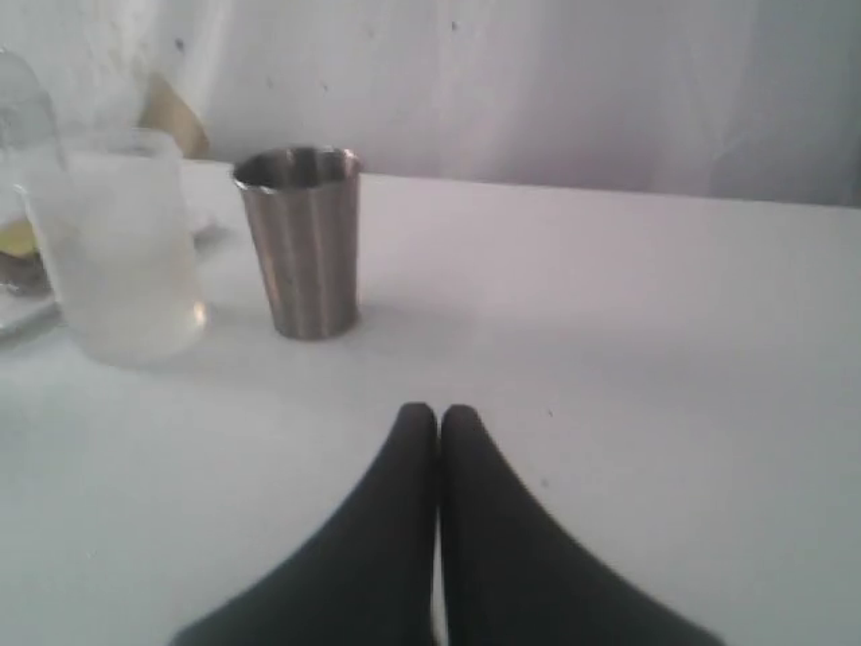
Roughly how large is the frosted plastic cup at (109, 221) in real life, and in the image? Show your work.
True span ≈ 15.4 cm
Endpoints: (95, 134), (133, 363)
Span in pixels = √((133 − 95)² + (363 − 134)²) = 232 px
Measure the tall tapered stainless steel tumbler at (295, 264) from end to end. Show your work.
True span ≈ 13.4 cm
Endpoints: (295, 148), (295, 338)
Span in pixels = 338 − 148 = 190 px
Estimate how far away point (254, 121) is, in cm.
84.1
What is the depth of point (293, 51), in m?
0.78
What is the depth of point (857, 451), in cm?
36.3
